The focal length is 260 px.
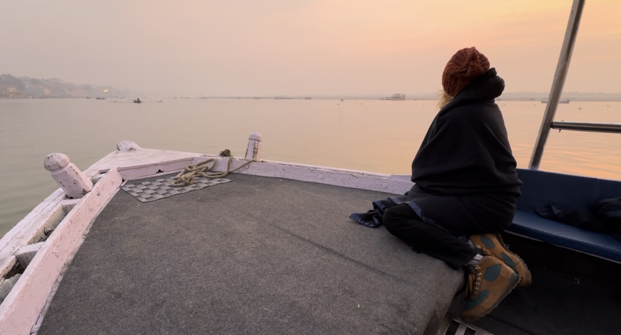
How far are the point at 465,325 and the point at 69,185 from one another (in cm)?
344

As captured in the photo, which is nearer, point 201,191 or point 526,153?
point 201,191

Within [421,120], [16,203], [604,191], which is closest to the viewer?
[604,191]

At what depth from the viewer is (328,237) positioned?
82.3 inches

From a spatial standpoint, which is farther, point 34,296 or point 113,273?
point 113,273

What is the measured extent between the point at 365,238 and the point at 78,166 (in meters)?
13.4

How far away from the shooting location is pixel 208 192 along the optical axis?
122 inches

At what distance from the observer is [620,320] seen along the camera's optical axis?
1844 millimetres

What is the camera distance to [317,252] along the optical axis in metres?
1.88

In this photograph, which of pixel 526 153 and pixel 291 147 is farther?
pixel 291 147

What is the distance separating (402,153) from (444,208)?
12747 millimetres

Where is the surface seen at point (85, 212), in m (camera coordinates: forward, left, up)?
(2.27, 1.95, -0.39)

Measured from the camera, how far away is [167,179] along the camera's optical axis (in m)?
3.48

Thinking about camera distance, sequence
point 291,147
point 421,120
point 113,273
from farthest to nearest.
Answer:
point 421,120 > point 291,147 > point 113,273

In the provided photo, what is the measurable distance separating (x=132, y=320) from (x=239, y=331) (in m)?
0.55

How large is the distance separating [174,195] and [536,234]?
3441 millimetres

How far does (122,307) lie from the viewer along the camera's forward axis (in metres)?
1.38

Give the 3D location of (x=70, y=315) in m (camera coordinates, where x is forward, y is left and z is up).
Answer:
(1.33, 1.22, -0.75)

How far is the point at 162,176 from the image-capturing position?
3654 millimetres

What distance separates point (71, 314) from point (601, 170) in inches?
511

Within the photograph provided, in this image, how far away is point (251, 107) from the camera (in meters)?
61.9

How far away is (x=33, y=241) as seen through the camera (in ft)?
5.95

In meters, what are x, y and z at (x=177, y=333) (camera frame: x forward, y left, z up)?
(1.23, 0.63, -0.78)
